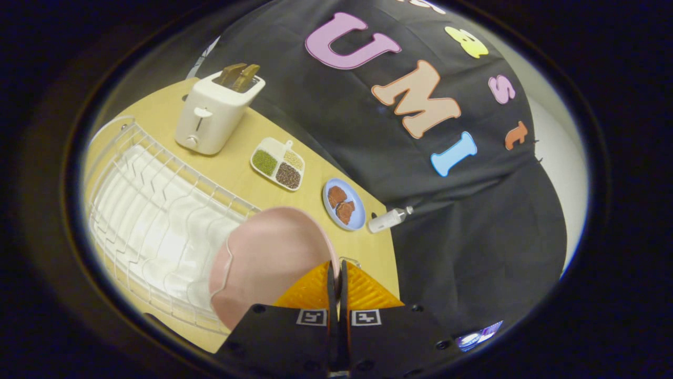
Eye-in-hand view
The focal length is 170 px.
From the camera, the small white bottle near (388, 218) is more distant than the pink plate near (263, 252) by 15.2 in.
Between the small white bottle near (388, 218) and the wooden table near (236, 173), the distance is 20.4 in.
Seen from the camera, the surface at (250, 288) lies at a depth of 7.3 in.
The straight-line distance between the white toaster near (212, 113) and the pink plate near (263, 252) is 11.6 in.
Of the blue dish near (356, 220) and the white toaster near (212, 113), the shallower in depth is the white toaster.
